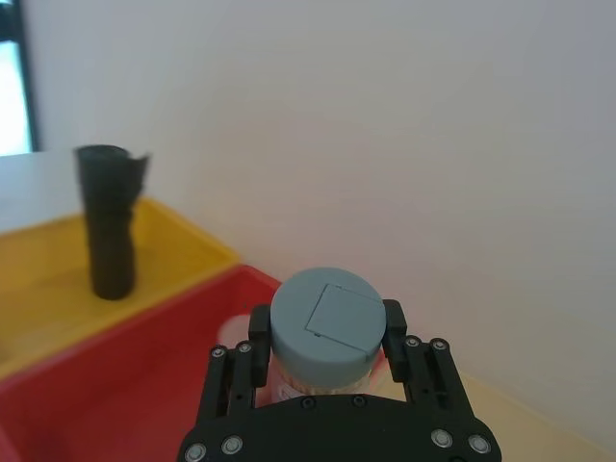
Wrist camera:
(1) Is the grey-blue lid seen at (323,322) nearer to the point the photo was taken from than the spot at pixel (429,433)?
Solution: No.
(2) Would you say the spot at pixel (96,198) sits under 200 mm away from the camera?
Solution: No.
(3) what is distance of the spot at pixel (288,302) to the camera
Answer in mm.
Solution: 162
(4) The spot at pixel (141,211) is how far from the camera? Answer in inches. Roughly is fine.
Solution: 18
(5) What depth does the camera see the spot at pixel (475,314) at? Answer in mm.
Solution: 323
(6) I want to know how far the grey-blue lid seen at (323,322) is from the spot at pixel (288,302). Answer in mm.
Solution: 18
